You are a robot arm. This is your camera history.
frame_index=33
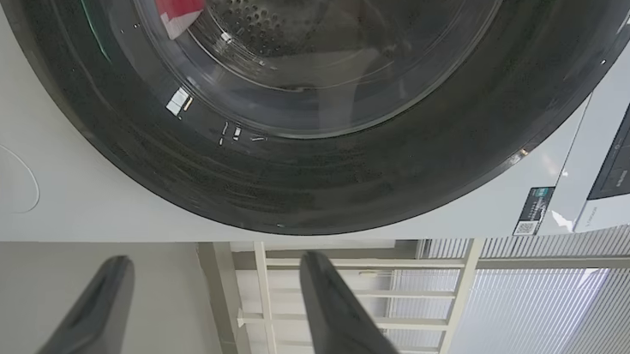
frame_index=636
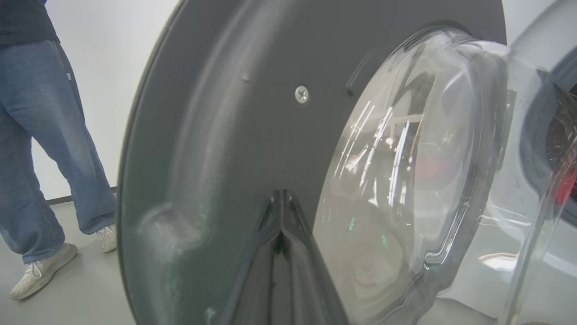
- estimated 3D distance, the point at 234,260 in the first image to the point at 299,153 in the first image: 1627 millimetres
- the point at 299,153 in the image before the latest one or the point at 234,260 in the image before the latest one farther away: The point at 234,260 in the image before the latest one
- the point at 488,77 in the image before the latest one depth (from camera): 387 millimetres
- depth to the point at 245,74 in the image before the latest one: 440 millimetres
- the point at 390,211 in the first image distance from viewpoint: 424 millimetres
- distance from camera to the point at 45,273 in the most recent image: 710 millimetres
